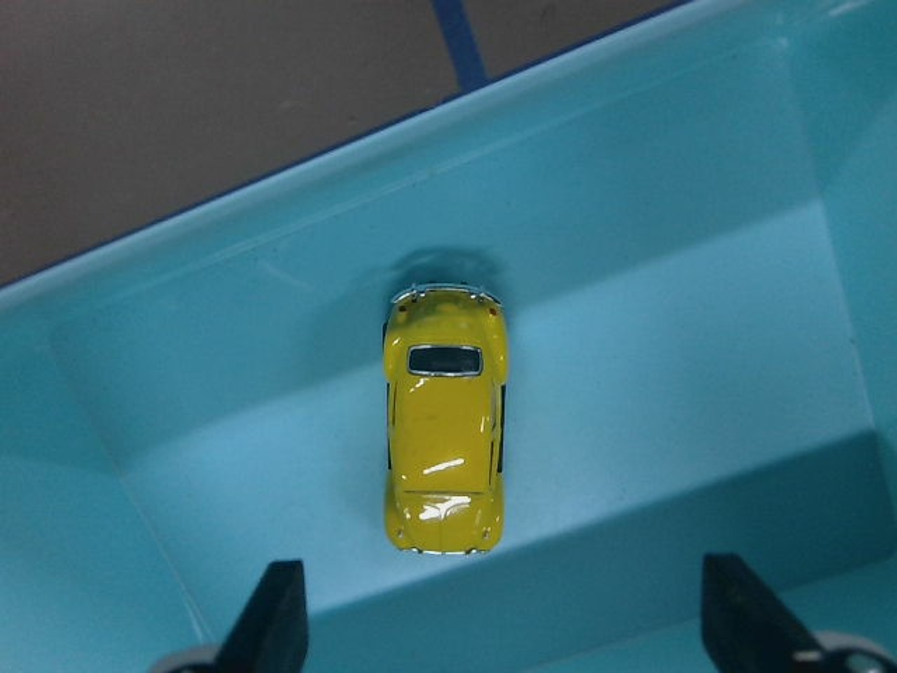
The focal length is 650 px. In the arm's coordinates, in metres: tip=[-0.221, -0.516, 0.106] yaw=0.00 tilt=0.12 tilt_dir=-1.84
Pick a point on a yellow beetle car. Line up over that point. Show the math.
Yellow beetle car: at (443, 330)
Spot straight below the gripper: (492, 461)
Gap right in the picture ≈ -0.016 m
Gap up in the picture ≈ 0.047 m
Picture right, in the arm's axes = (cos(yaw), sin(yaw)) = (cos(0.00), sin(0.00)) = (1.000, 0.000)
Picture up, in the arm's axes = (-sin(yaw), cos(yaw)) = (0.000, 1.000)
Move = gap right · picture right + gap up · picture up = -0.016 · (1.000, 0.000) + 0.047 · (0.000, 1.000) = (-0.016, 0.047) m
Target = tip + move = (-0.221, -0.516) + (-0.016, 0.047) = (-0.237, -0.469) m
Distance to move = √((-0.016)² + 0.047²) = 0.050 m
Lined up to begin with (within 0.02 m)? 0.050 ≥ 0.02, so no
